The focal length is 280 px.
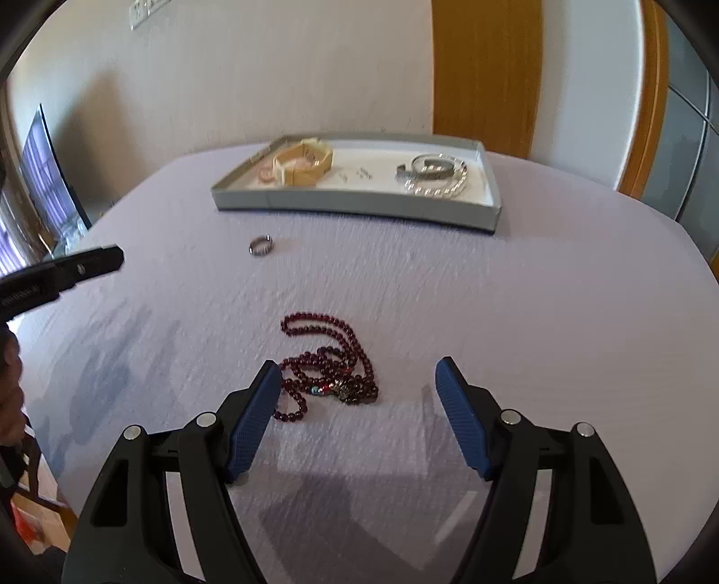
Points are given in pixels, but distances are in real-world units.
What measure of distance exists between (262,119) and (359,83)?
8.15 inches

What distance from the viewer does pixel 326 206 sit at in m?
0.25

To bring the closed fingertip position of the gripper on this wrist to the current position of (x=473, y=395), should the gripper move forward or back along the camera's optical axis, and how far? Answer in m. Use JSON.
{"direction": "back", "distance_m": 0.044}

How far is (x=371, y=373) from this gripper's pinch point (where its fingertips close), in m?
0.02

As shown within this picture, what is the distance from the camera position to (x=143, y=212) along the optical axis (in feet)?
1.10

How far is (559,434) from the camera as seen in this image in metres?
0.07

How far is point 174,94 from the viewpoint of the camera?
16.08 inches

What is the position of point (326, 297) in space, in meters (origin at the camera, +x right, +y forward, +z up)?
(-0.022, 0.188, -0.003)

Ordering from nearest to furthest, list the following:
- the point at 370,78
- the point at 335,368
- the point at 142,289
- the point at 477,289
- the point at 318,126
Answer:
the point at 335,368, the point at 477,289, the point at 142,289, the point at 370,78, the point at 318,126

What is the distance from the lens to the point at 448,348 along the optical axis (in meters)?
0.15

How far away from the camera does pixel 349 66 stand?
0.34 m

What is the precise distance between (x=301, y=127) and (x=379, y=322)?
0.44 meters

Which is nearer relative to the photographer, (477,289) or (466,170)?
(477,289)

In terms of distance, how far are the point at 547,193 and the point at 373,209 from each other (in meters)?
0.23

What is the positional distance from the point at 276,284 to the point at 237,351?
0.06 metres

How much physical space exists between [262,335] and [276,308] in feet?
0.07

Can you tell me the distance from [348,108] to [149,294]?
407 mm

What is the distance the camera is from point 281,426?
0.13 metres

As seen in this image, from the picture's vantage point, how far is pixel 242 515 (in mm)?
96

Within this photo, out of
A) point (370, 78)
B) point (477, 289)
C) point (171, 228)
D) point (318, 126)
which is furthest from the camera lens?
point (318, 126)

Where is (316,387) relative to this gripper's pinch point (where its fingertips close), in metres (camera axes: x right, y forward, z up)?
(-0.024, 0.012, -0.014)

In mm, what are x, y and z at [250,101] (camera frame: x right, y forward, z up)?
(-212, 415, 372)

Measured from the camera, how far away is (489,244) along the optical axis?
0.697 feet

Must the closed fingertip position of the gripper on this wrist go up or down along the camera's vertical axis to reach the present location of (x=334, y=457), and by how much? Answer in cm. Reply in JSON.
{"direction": "down", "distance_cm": 4.4}

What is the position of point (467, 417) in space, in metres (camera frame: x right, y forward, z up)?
(0.036, 0.080, -0.041)

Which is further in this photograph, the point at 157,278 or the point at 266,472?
the point at 157,278

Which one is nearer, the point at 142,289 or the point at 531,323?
the point at 531,323
